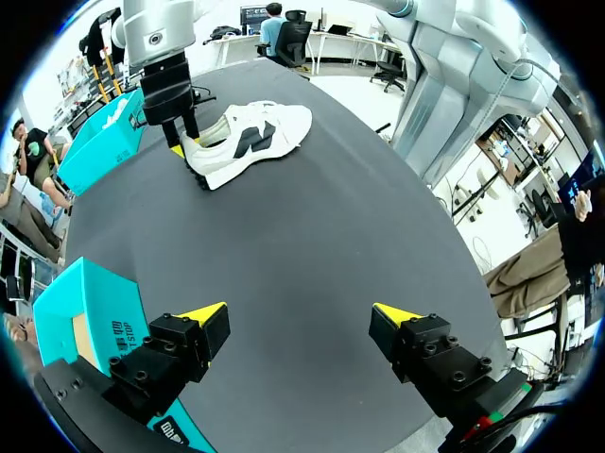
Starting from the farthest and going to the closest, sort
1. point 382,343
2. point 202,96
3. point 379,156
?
point 202,96 > point 379,156 > point 382,343

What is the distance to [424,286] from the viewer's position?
303mm

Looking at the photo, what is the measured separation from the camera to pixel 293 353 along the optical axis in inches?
9.81

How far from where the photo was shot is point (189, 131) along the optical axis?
274 mm

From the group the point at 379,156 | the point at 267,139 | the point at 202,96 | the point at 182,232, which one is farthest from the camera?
the point at 202,96

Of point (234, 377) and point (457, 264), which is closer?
point (234, 377)

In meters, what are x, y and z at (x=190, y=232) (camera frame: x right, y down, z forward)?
(-0.198, 0.002, 0.320)

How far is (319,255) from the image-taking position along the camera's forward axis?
31.9 centimetres

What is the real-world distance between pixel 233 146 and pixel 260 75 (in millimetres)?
604

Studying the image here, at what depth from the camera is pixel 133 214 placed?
325 millimetres

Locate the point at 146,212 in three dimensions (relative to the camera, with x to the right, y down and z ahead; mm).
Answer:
(-326, -39, 330)

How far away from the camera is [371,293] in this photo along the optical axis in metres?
0.295

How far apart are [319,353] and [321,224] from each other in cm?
21.2

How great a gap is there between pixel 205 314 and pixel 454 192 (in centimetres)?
205.0

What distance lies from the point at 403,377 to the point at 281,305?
0.773ft

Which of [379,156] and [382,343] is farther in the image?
[379,156]

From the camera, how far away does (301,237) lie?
0.331m

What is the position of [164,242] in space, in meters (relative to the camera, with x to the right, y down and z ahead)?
(-0.253, 0.020, 0.307)

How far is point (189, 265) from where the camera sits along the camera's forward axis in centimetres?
29.4

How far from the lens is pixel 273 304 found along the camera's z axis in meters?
0.280

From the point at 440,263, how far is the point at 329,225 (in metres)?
0.243

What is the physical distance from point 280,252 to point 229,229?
0.320ft

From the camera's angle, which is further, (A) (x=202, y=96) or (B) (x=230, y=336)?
(A) (x=202, y=96)
